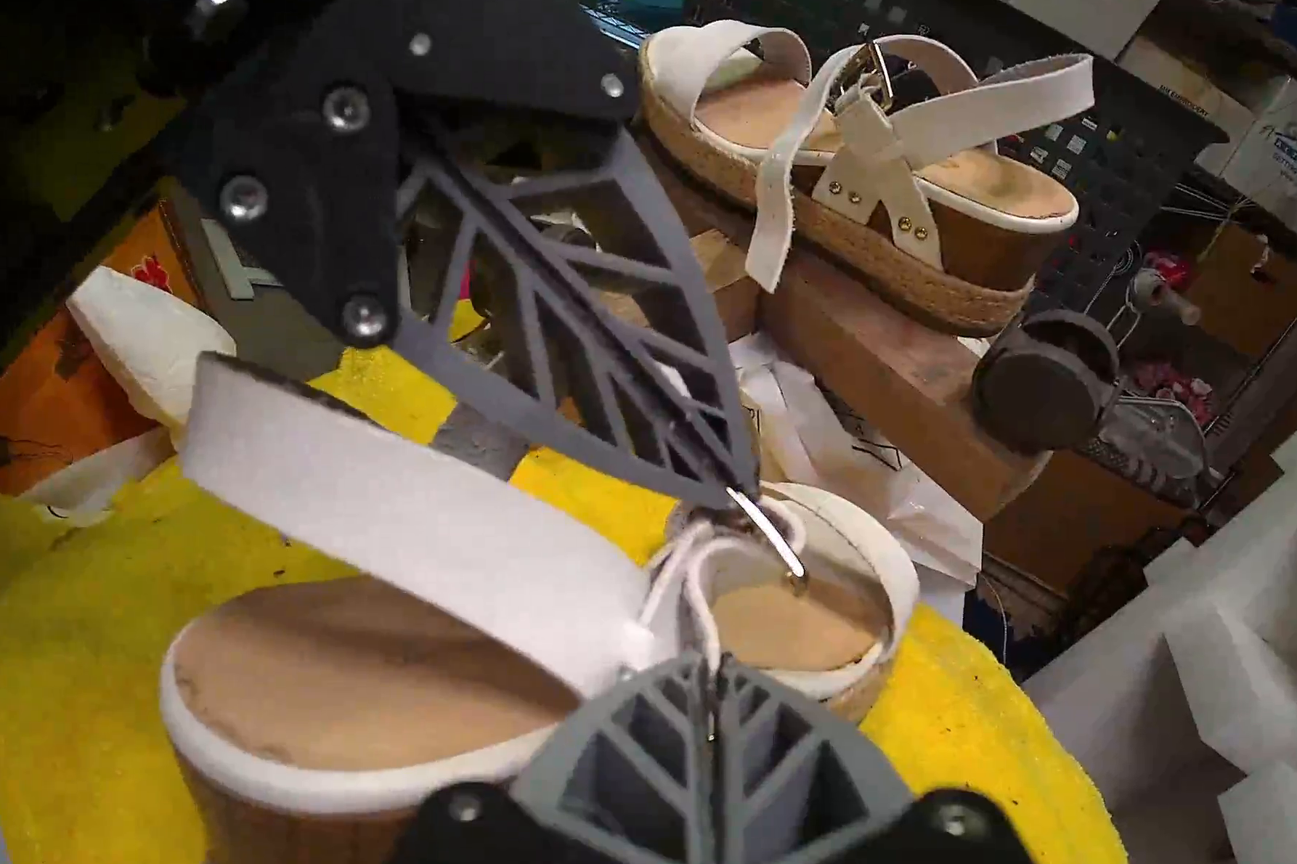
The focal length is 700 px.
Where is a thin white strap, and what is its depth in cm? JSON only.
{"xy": [280, 451], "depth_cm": 8.4}
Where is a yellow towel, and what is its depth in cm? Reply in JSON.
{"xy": [99, 822], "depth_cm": 11.3}
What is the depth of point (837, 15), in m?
0.581
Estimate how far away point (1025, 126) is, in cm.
22.9
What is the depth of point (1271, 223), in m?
1.653
